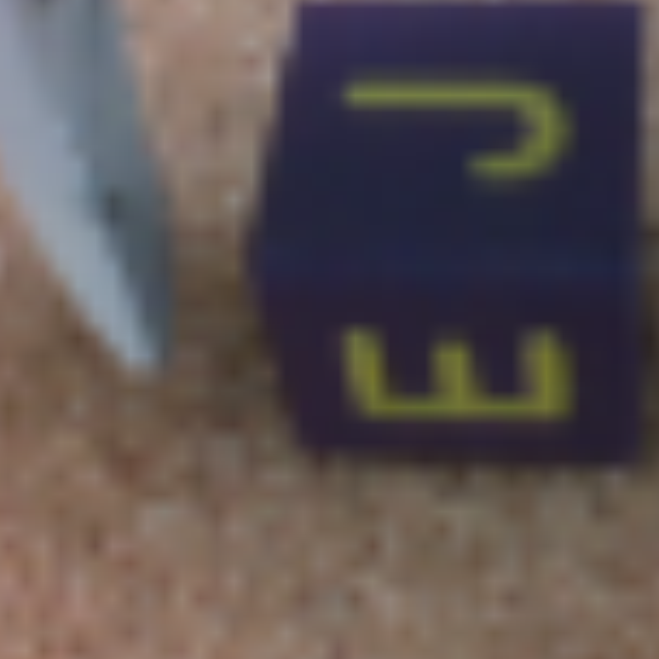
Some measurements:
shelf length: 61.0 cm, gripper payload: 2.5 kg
### Distance, the spot at <546, 650> to the spot at <598, 43> (centimetres)? Format: JSON
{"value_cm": 6.1}

### Along the viewing direction, how far away is the purple block at <442, 234> (centimetres)? Format: JSON
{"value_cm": 17.0}

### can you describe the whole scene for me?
a dark purple-blue block with a letter on each of two visible faces sits on a speckled brownish surface. to its left, a pale grey pointed piece, likely a gripper finger, reaches in from the edge. the picture is quite blurry.

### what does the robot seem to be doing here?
it looks like the gripper is being lined up near a lettered block, maybe to pick it up.

### Next, the distance between the purple block at <442, 234> and the spot at <268, 528>. I need it in centimetres. Format: JSON
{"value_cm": 4.3}

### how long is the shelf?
the shelf is 61.0 cm long.

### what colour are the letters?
they're a yellowish green.

